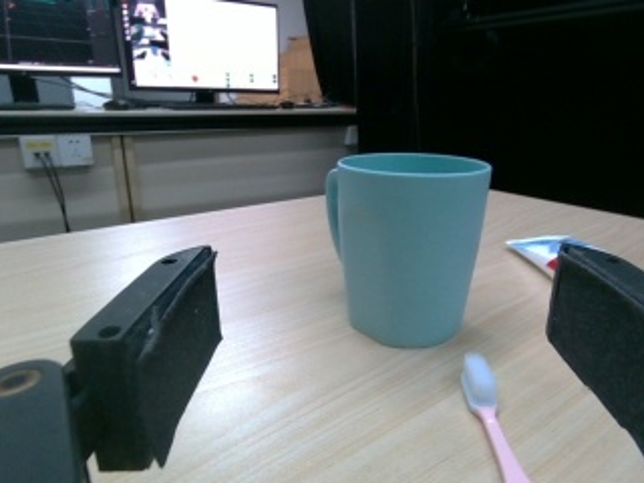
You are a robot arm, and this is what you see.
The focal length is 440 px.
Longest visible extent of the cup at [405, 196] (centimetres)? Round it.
Estimated 13 cm.
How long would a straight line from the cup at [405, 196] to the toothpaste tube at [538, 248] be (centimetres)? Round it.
It's about 21 cm.
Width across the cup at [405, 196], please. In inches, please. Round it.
It measures about 3 in.
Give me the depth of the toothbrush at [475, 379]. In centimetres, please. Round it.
It's about 20 cm away.
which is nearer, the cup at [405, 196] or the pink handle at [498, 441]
That would be the pink handle.
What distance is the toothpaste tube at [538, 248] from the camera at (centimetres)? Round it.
Somewhere near 37 cm.
